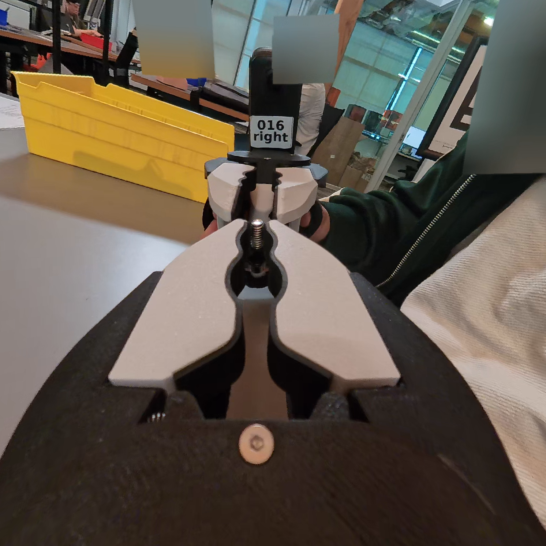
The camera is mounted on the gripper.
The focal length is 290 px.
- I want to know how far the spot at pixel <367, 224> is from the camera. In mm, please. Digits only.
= 365
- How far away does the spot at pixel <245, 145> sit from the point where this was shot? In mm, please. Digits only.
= 1715
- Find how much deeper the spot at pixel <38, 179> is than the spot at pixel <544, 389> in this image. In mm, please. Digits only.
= 133
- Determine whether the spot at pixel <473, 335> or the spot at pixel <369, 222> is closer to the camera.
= spot at pixel <473, 335>
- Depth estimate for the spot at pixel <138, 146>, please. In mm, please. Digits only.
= 391
